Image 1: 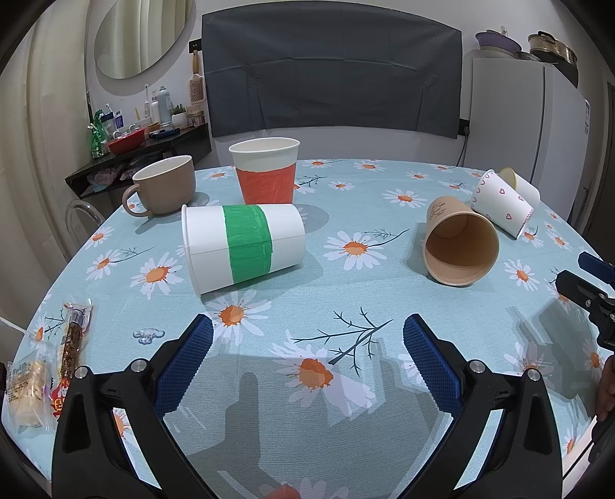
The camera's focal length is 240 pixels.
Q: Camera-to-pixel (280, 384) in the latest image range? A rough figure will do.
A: 13cm.
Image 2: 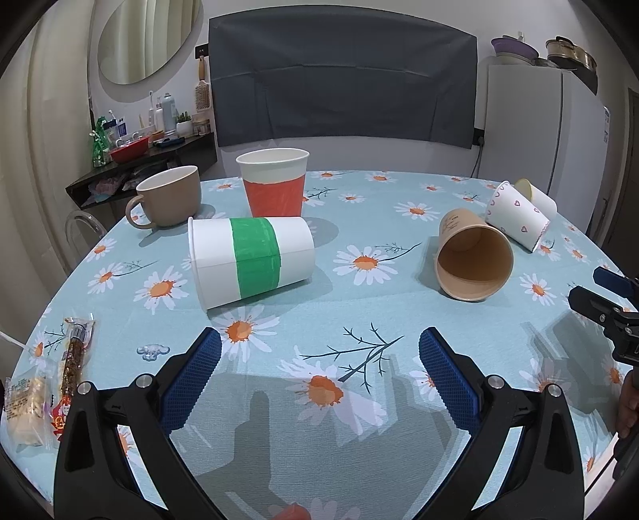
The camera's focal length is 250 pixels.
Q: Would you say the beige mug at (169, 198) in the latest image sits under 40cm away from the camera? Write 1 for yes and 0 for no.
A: 1
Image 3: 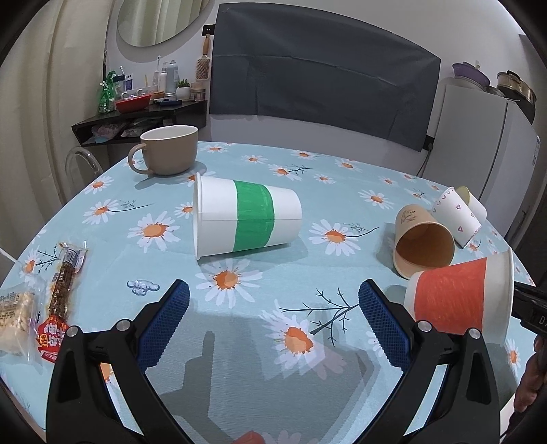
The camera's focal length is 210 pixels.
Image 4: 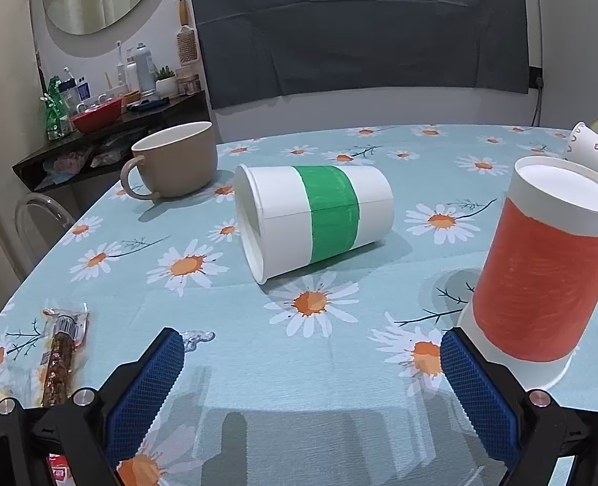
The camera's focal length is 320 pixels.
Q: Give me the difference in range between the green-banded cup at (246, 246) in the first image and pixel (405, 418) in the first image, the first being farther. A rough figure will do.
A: The gap is 6cm.
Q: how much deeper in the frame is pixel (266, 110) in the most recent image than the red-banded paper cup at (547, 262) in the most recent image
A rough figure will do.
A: Pixel (266, 110) in the most recent image sits 90cm further back.
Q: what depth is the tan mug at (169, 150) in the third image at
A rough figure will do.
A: Estimated at 28cm.
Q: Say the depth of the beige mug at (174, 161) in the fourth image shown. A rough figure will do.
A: Maybe 31cm.
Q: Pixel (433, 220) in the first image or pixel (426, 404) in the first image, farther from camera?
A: Farther: pixel (433, 220) in the first image
